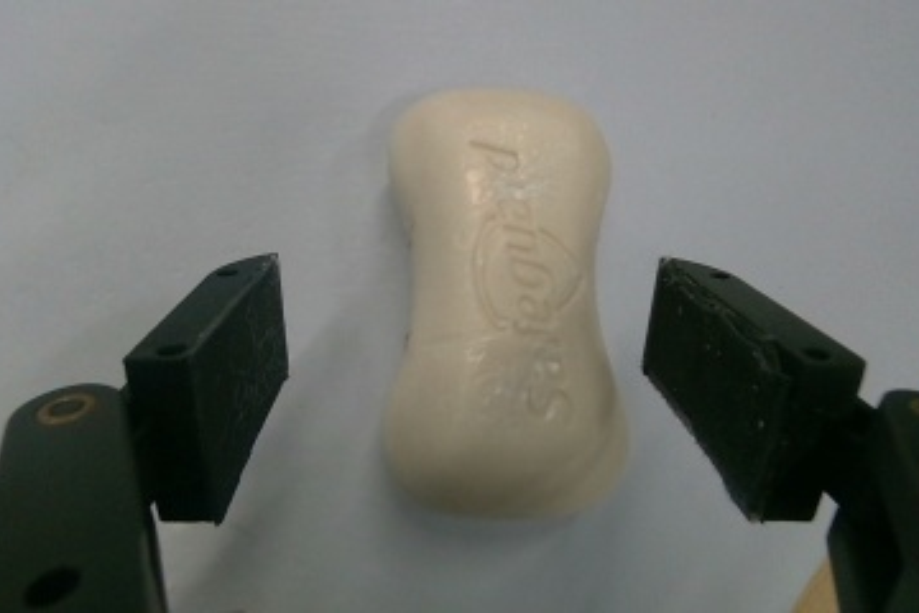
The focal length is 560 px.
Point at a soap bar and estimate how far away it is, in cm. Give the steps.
Position in the image: (501, 300)
Edges: (504, 90), (504, 517)
Size in pixels = 517 − 90 = 427 px
Actual size ≈ 8.8 cm
Distance = focal length × actual size ÷ size in pixels = 560 × 8.8 ÷ 427 = 11.5 cm
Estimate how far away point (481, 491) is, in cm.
10.5
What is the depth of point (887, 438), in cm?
6.5
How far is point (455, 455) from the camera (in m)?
0.103
